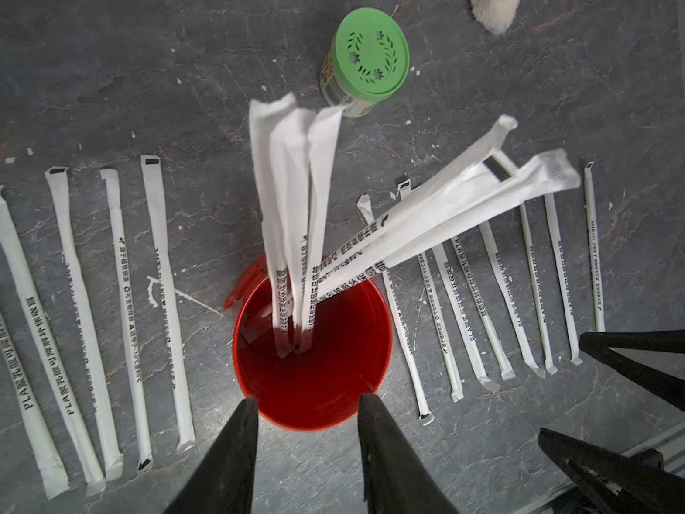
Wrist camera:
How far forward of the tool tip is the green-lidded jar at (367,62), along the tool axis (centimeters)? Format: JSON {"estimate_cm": 22}
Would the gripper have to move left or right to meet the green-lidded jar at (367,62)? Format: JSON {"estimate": "right"}
